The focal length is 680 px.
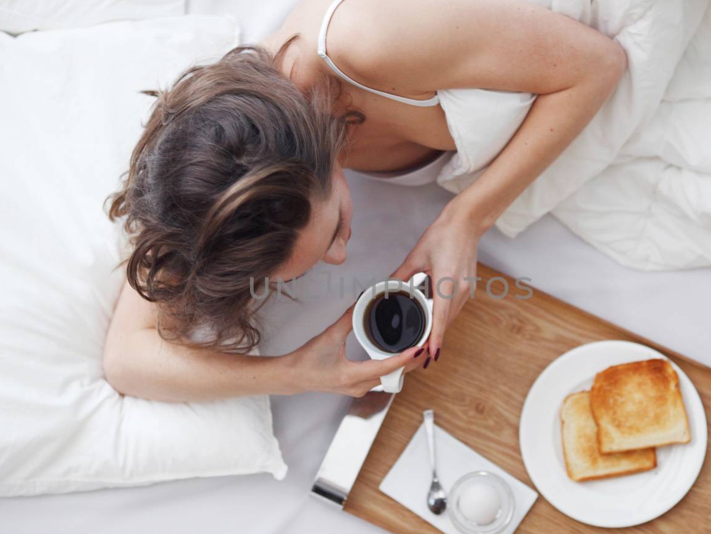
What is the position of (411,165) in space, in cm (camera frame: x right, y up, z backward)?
(10, 18, -122)

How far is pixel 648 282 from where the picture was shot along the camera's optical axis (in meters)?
1.18

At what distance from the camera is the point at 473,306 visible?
1159 mm

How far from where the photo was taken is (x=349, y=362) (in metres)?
0.98

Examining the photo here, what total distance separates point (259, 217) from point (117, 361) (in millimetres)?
477

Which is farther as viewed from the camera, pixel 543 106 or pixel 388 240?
pixel 388 240

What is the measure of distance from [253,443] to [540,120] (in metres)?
0.68

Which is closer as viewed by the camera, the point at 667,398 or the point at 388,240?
the point at 667,398

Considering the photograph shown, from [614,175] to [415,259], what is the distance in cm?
41

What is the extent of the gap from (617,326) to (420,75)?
21.3 inches

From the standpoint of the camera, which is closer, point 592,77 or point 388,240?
point 592,77

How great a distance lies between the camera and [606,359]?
3.61 feet

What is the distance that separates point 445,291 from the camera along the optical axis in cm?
101

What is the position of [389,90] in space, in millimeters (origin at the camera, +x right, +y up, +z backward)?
(47, 240, -930)

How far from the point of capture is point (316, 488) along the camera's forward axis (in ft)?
3.67

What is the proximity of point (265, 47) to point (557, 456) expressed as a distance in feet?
2.53

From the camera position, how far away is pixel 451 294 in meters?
1.01

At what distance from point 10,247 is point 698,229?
3.66 ft

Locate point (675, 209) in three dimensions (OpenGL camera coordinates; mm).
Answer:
(548, 99, -1141)

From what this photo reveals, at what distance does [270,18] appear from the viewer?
129cm

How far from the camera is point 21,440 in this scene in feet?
3.38
